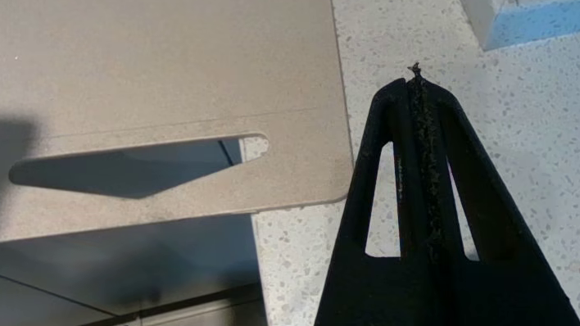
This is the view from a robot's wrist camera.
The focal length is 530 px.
Kindly provide the distance between the beige cutting board at pixel (x=148, y=8) and point (x=470, y=73). Answer in inches. Just the number. 9.1
what is distance between point (x=6, y=84) and point (x=208, y=85)
Answer in inches. Just the number. 5.3
i need the depth for the beige cutting board at pixel (x=148, y=8)
Answer in inches. Just the number. 15.1
